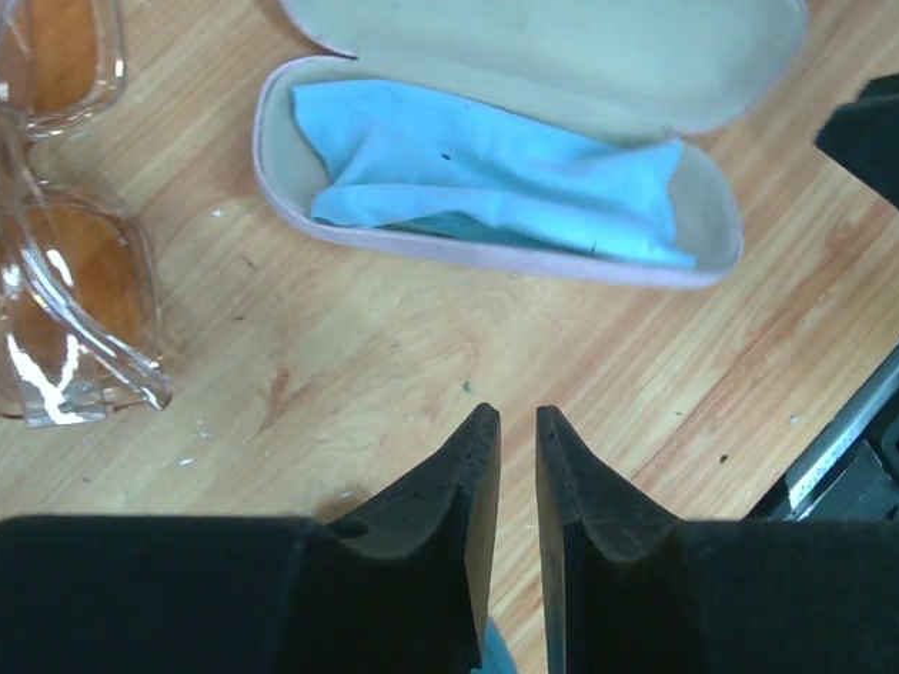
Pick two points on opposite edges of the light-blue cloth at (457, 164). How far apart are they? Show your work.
True size ≈ 11.8 cm
Edge pixels: (313, 147), (667, 191)
Size in pixels = √((667 - 313)² + (191 - 147)²) = 357 px
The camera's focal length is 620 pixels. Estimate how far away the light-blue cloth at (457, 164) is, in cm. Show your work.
Distance from the camera = focal length · true size / size in pixels = 620 · 11.8 / 357 = 20.5 cm
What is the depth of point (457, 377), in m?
0.230
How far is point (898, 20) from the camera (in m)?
0.261
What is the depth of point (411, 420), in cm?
22.8
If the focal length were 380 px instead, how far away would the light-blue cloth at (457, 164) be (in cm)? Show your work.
Distance from the camera = focal length · true size / size in pixels = 380 · 11.8 / 357 = 12.6 cm
